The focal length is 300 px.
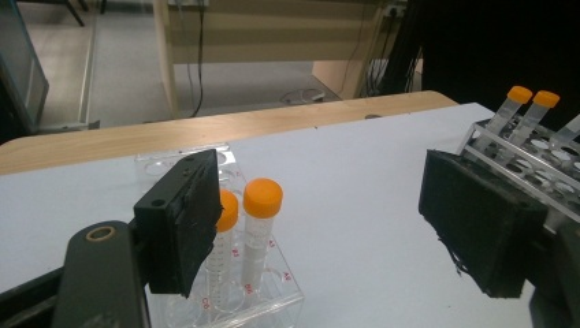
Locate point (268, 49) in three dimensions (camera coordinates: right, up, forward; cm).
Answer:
(-11.0, 60.1, 155.8)

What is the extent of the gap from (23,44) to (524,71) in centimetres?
213.9

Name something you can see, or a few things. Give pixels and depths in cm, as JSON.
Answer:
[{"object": "metal rack", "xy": [541, 164], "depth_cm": 32.4}]

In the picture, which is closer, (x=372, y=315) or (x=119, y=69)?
(x=372, y=315)

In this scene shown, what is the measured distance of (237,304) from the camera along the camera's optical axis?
0.526 feet

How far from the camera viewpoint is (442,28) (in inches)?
52.12

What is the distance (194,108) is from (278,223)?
1.566m

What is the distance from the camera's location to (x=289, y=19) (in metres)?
1.496

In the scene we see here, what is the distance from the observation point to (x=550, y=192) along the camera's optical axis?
1.068ft

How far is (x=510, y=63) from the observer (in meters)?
1.071

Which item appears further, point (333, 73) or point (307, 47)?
point (333, 73)

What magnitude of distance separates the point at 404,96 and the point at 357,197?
396mm

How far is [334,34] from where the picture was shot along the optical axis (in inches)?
64.43

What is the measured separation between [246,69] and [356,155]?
2.128m

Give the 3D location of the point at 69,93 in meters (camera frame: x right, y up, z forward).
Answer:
(-1.297, 0.415, 1.732)

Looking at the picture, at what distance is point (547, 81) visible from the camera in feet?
3.190

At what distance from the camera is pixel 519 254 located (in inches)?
2.65

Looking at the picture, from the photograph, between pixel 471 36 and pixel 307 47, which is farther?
pixel 307 47
